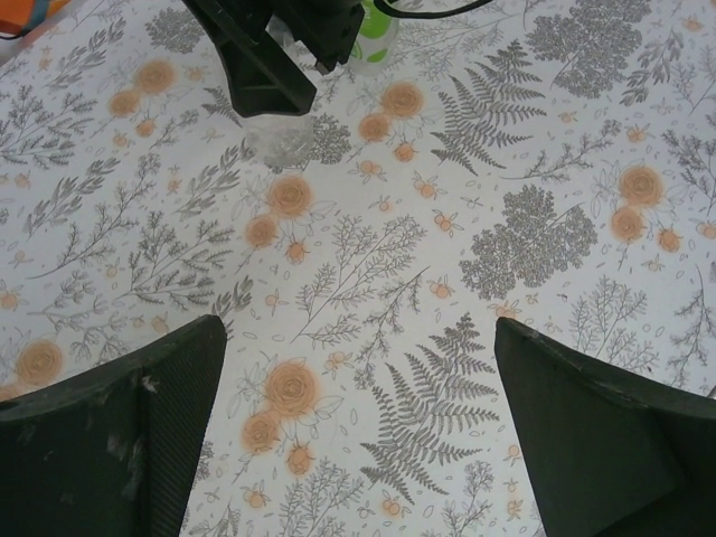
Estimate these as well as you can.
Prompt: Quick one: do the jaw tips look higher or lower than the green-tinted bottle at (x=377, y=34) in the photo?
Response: The jaw tips are lower in the photo.

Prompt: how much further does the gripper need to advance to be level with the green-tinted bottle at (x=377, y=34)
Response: Close to 32.0 centimeters.

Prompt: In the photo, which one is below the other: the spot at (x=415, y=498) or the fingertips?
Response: The spot at (x=415, y=498) appears below the fingertips in the photo.

